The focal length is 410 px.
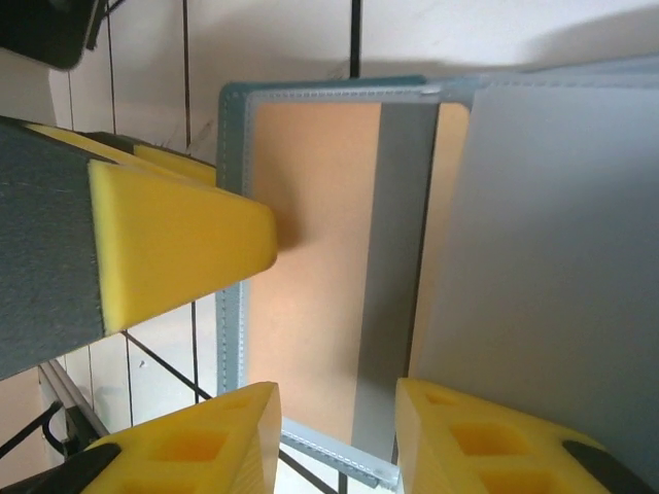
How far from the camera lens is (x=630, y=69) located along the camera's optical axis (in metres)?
0.06

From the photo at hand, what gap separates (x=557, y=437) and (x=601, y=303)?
2.3 cm

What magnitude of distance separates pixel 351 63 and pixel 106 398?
32.9 cm

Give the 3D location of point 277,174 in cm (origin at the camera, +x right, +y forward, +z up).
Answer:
(-1.4, 11.2, 2.1)

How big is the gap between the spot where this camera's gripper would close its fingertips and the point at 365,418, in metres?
0.02

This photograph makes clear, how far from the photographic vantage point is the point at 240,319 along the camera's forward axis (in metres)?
0.13

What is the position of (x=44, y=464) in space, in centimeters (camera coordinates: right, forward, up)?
(-41.2, 58.3, -30.9)

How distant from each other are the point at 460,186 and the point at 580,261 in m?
0.03

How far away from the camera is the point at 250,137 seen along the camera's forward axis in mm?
116

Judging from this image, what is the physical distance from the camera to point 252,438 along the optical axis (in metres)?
0.07

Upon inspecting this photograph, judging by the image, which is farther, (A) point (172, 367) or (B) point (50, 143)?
(A) point (172, 367)

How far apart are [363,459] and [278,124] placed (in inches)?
3.62

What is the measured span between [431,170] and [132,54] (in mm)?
207

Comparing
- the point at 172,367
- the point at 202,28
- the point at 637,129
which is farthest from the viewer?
the point at 172,367

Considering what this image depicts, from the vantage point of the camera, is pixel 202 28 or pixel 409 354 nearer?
pixel 409 354

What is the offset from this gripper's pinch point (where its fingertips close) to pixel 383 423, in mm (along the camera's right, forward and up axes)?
(12, 9, -9)

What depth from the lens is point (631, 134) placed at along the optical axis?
0.200 ft

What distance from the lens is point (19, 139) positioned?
2.70 inches

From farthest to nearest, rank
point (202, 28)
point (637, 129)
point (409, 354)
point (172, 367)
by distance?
point (172, 367)
point (202, 28)
point (409, 354)
point (637, 129)

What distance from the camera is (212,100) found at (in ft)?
0.54

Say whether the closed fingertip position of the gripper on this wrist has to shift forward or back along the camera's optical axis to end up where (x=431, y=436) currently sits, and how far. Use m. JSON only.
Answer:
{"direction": "back", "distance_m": 0.028}

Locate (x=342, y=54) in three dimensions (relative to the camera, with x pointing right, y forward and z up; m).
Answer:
(0.004, 0.112, 0.055)

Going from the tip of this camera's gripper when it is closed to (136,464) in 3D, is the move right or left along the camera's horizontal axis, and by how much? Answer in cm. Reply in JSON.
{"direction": "left", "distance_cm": 3.0}

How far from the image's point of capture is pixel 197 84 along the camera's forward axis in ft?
0.56

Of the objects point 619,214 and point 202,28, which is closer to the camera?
point 619,214

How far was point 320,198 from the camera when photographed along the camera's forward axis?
104 mm
